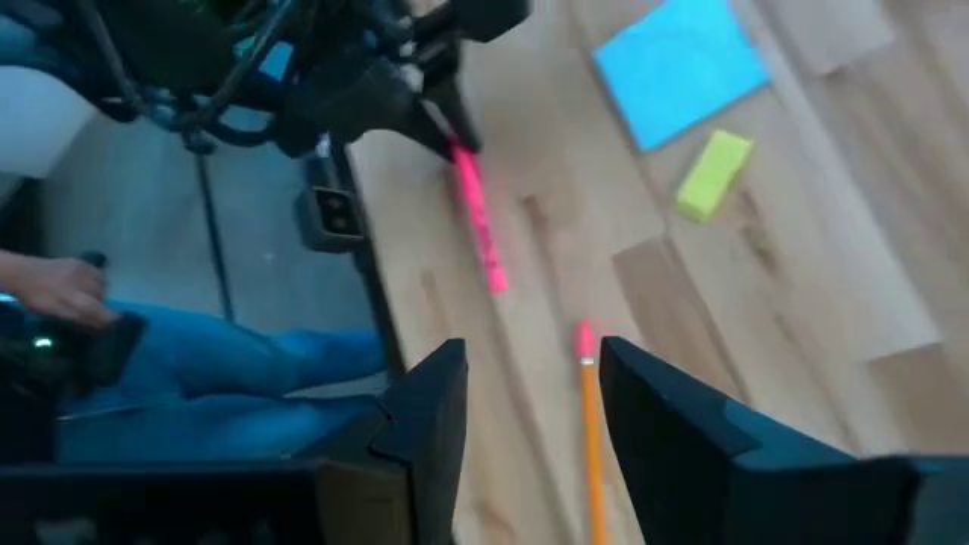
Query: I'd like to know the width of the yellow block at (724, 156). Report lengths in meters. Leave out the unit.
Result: 0.021
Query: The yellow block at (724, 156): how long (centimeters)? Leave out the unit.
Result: 5.3
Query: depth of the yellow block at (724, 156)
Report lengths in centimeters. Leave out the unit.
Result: 27.7
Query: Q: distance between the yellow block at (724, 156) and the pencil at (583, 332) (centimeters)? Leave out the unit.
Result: 13.3
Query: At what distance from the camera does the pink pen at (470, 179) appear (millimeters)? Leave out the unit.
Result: 354
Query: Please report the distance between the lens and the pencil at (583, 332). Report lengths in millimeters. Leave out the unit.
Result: 315
